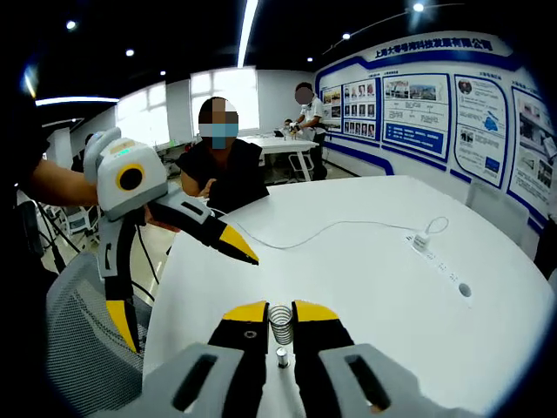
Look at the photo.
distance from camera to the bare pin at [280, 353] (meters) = 0.15
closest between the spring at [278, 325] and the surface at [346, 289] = spring at [278, 325]
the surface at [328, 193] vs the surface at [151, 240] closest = surface at [328, 193]
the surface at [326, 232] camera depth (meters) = 0.44
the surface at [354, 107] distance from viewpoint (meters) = 2.73
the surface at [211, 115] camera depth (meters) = 0.63
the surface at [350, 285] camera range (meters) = 0.29
